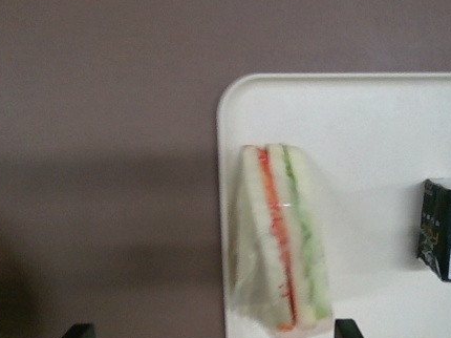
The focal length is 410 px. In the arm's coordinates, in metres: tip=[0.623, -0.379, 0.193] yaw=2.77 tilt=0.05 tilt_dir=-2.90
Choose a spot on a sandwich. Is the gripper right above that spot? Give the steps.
Sandwich: pixel (280, 237)
Spot straight below the gripper: (247, 230)
Gap right in the image: about 0.023 m
Gap up in the image: about 0.001 m
Image right, in the arm's axes = (cos(yaw), sin(yaw)) = (cos(2.77), sin(2.77)) = (-0.932, 0.363)
Image up, in the arm's axes = (-sin(yaw), cos(yaw)) = (-0.363, -0.932)
Move = gap right * image right + gap up * image up = 0.023 * (-0.932, 0.363) + 0.001 * (-0.363, -0.932) = (-0.022, 0.007) m
Goal = tip + move = (0.623, -0.379) + (-0.022, 0.007) = (0.601, -0.372) m
Distance to move = sqrt((-0.022)^2 + 0.007^2) = 0.023 m
Lined up (within 0.02 m)? 0.023 >= 0.02, so no
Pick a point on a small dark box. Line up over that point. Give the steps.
Small dark box: pixel (450, 229)
Spot straight below the gripper: (247, 230)
Gap right in the image: about 0.151 m
Gap up in the image: about 0.003 m
Image right, in the arm's axes = (cos(yaw), sin(yaw)) = (cos(2.77), sin(2.77)) = (-0.932, 0.363)
Image up, in the arm's axes = (-sin(yaw), cos(yaw)) = (-0.363, -0.932)
Move = gap right * image right + gap up * image up = 0.151 * (-0.932, 0.363) + 0.003 * (-0.363, -0.932) = (-0.142, 0.052) m
Goal = tip + move = (0.623, -0.379) + (-0.142, 0.052) = (0.481, -0.327) m
Distance to move = sqrt((-0.142)^2 + 0.052^2) = 0.151 m
Lined up before the move (within 0.02 m)? 0.151 >= 0.02, so no
